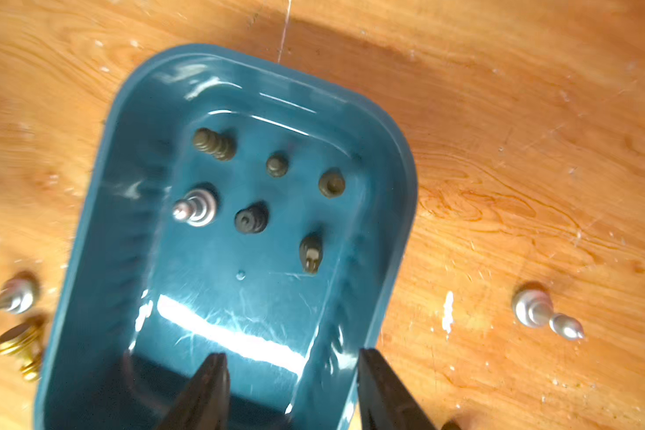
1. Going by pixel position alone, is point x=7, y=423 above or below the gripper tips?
below
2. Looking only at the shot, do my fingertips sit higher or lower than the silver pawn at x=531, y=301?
lower
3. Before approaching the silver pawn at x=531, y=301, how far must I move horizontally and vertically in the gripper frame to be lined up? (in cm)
right: 16.3 / down: 6.2
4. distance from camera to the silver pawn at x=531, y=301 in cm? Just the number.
20.3
